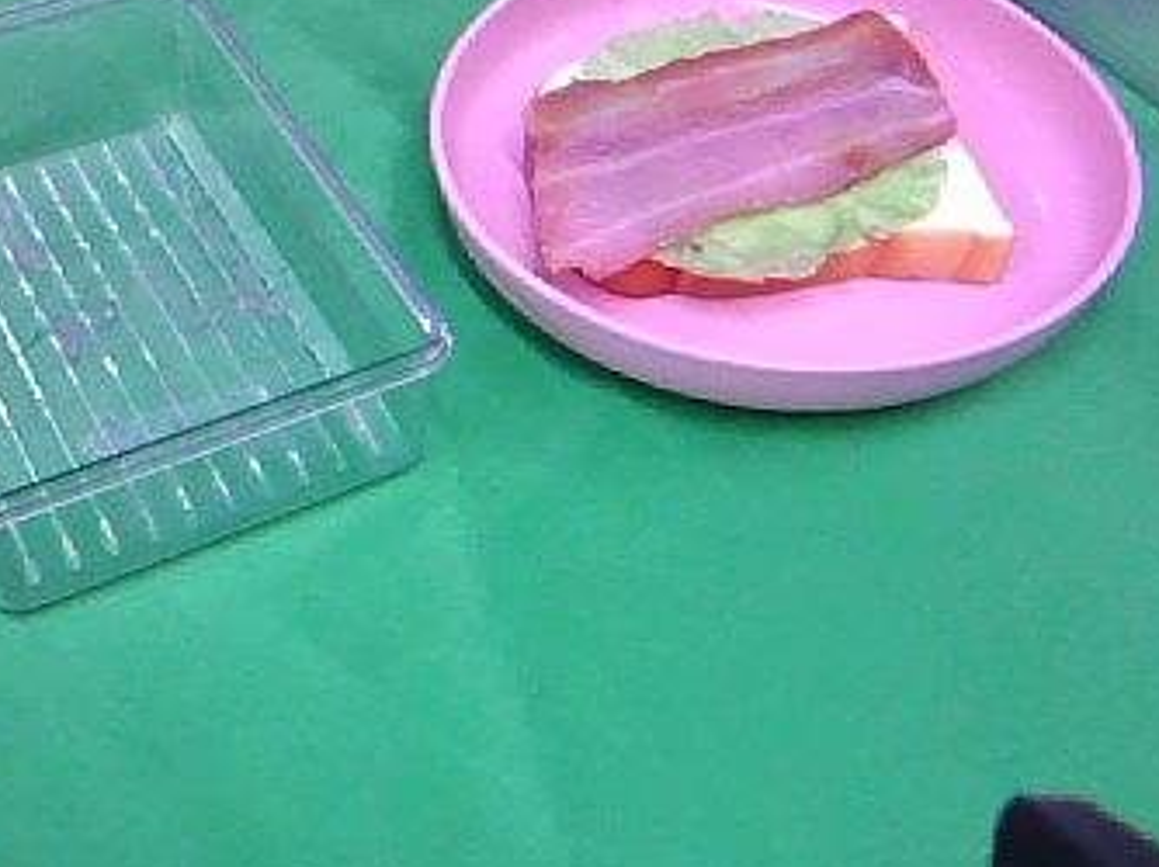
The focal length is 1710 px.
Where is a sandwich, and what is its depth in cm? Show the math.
Pixel: (723, 157)
Edges: (528, 167), (964, 142)
Span in pixels = √((964 - 528)² + (167 - 142)²) = 437 px
Physical span ≈ 13.5 cm
Depth = focal length × physical span / span in pixels = 1710 × 13.5 / 437 = 52.8 cm
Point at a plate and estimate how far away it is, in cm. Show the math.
Pixel: (862, 345)
Edges: (435, 166), (1139, 166)
Span in pixels = 1139 - 435 = 704 px
Physical span ≈ 20.8 cm
Depth = focal length × physical span / span in pixels = 1710 × 20.8 / 704 = 50.5 cm
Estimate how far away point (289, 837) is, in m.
0.399
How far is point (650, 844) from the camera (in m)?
0.398
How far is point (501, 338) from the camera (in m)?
0.504
